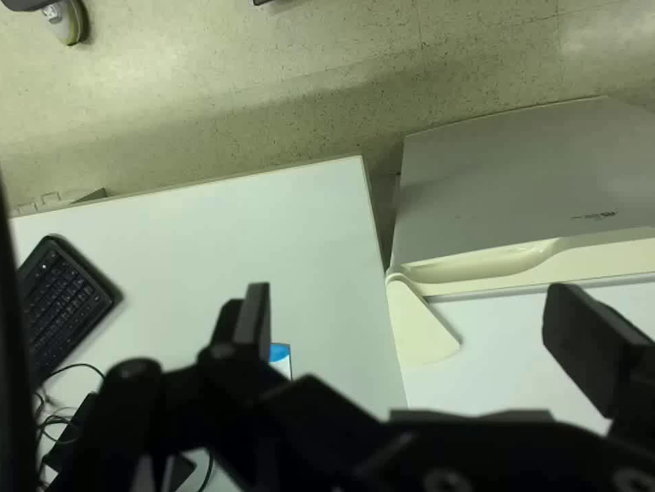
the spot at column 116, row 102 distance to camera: 158.9 centimeters
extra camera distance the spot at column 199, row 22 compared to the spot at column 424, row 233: 84.2 centimeters
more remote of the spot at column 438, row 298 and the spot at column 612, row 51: The spot at column 612, row 51
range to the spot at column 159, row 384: 10.2 centimeters
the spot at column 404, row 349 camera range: 57.6 centimeters
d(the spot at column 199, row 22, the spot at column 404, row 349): 123.9 centimeters
